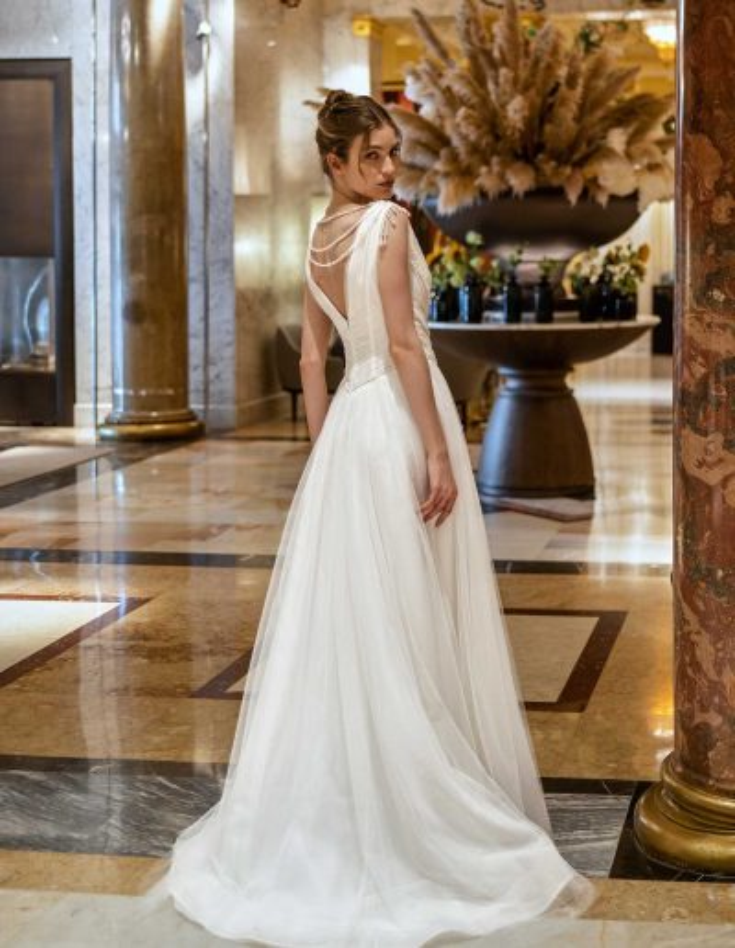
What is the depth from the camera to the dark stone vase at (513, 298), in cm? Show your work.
Edge pixels: (512, 273), (512, 324)
True size across the line of sight ≈ 26.2 cm
Size in pixels = 324 - 273 = 51 px
Focal length ≈ 1750 px
Distance from the camera = focal length × true size / size in pixels = 1750 × 26.2 / 51 = 899.0 cm
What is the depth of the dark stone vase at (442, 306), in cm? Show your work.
Edge pixels: (446, 285), (446, 322)
True size across the line of sight ≈ 19.3 cm
Size in pixels = 322 - 285 = 37 px
Distance from the camera = focal length × true size / size in pixels = 1750 × 19.3 / 37 = 912.8 cm
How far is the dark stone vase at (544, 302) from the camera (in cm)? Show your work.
Edge pixels: (545, 275), (544, 323)
True size across the line of sight ≈ 24.7 cm
Size in pixels = √((545 - 544)² + (323 - 275)²) = 48 px
Distance from the camera = focal length × true size / size in pixels = 1750 × 24.7 / 48 = 900.5 cm
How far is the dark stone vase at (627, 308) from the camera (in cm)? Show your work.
Edge pixels: (626, 293), (626, 321)
True size across the line of sight ≈ 14.8 cm
Size in pixels = 321 - 293 = 28 px
Distance from the camera = focal length × true size / size in pixels = 1750 × 14.8 / 28 = 925.0 cm
